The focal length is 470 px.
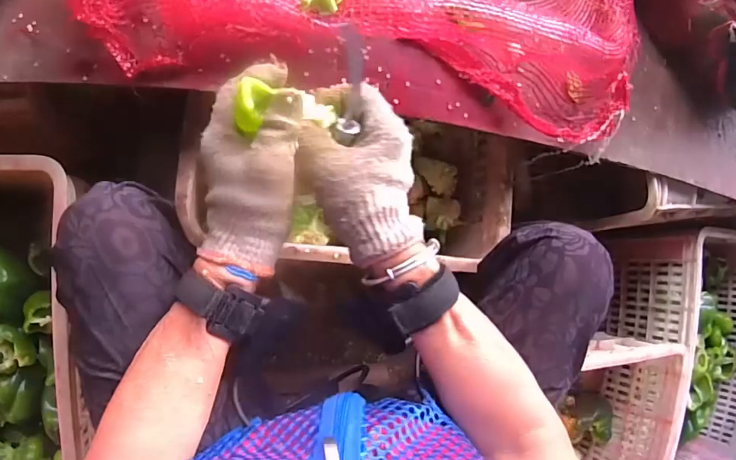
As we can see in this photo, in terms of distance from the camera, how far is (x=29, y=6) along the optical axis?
32.2 centimetres

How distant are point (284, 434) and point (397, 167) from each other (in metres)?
0.186

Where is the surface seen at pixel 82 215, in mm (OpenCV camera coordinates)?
(-187, -10, 270)

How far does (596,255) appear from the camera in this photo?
376 millimetres

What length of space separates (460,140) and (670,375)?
20.37 inches

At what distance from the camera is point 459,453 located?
0.257 meters

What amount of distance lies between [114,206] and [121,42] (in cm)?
15.4

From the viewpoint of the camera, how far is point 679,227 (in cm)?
69.6

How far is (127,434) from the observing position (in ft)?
0.812

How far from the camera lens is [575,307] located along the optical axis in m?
0.366

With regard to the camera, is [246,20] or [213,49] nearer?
[246,20]

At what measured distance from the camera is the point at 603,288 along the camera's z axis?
36.9 centimetres

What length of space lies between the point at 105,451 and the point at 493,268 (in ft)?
1.233

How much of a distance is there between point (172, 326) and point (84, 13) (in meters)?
0.252

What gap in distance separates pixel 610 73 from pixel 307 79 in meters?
0.316

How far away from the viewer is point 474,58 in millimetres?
431

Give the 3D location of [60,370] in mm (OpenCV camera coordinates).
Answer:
(-298, 139, 374)

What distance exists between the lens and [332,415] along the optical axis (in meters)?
0.265

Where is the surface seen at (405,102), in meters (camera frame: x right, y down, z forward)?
(0.036, -0.116, 0.420)
